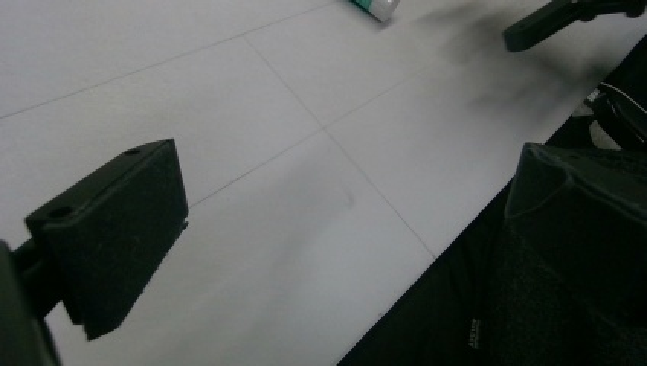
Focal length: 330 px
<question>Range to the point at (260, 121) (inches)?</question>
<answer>8.2 in.</answer>
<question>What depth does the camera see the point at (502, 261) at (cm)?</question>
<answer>23.2 cm.</answer>
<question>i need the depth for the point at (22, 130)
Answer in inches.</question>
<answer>6.6 in.</answer>
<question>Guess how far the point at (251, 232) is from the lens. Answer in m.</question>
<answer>0.176 m.</answer>
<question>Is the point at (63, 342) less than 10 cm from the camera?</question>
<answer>No.</answer>
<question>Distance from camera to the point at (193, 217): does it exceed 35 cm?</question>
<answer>No.</answer>
